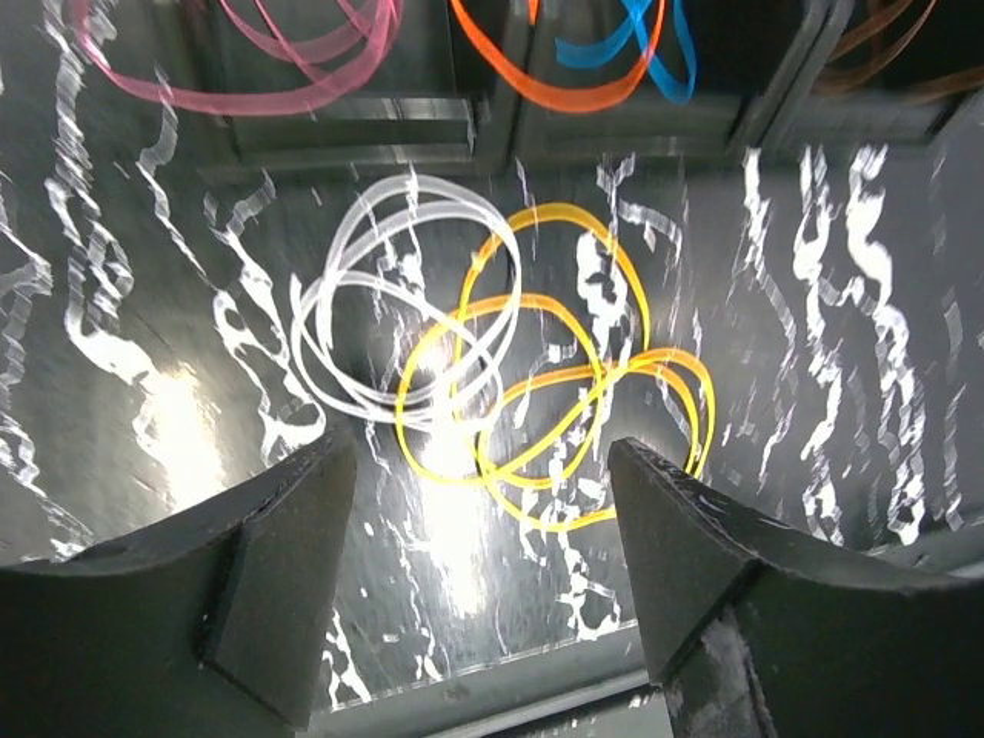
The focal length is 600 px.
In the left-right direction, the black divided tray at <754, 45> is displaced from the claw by 4.4 inches to the right.
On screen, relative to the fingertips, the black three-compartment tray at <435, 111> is higher.
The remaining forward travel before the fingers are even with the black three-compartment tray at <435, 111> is 5.5 inches.
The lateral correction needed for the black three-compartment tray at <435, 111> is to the left.
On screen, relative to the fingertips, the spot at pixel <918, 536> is lower.
